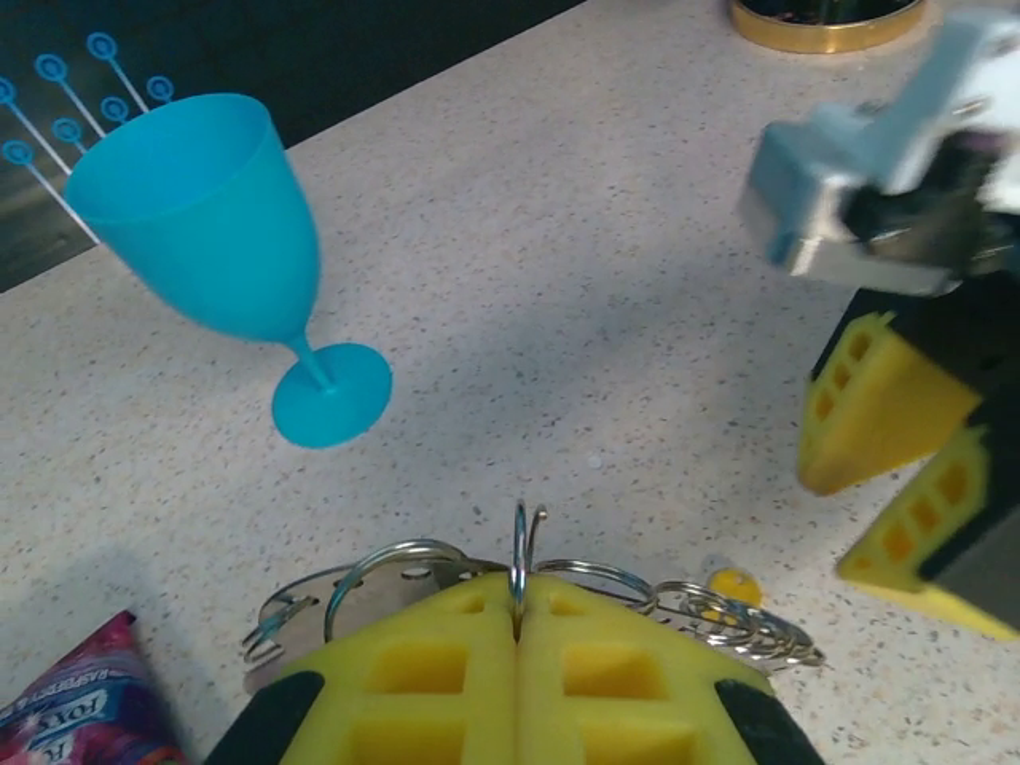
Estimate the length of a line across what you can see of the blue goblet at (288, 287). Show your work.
True size ≈ 18.3 cm
Edges: (131, 120), (391, 396)
Size in the image = √((391 − 131)² + (396 − 120)²) = 379 px
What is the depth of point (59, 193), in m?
0.482
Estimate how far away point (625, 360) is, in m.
0.349
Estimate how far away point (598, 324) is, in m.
0.369
